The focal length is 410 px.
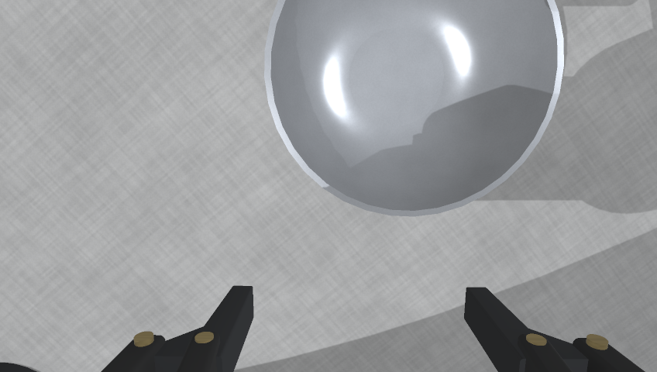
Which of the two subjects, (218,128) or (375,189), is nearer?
(375,189)

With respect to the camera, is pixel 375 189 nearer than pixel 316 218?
Yes

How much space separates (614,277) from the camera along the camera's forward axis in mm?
264

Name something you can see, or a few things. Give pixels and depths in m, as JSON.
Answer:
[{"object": "bowl", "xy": [412, 95], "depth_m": 0.235}]

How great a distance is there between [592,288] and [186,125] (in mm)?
277

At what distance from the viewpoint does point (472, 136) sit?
0.739ft

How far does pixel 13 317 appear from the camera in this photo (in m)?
0.261

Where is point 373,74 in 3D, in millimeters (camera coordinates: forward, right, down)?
(232, 25, -64)

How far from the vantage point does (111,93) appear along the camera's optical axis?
0.770 feet

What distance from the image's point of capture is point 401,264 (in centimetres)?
25.9

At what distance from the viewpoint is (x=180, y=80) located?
0.768 ft

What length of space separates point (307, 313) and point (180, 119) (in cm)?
14.5

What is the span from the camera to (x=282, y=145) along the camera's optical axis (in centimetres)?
24.3

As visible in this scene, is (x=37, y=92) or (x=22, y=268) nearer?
(x=37, y=92)

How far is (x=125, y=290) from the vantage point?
0.259 meters

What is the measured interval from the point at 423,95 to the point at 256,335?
18.5cm

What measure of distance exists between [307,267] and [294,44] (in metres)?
0.134

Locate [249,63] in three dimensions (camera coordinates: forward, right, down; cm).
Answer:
(23.3, -4.5, -7.0)
